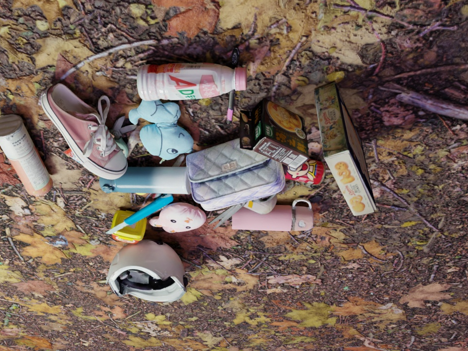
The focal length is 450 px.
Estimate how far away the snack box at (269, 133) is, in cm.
87.1
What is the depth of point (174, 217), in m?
1.167
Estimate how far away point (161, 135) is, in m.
0.923
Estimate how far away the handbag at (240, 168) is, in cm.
93.5
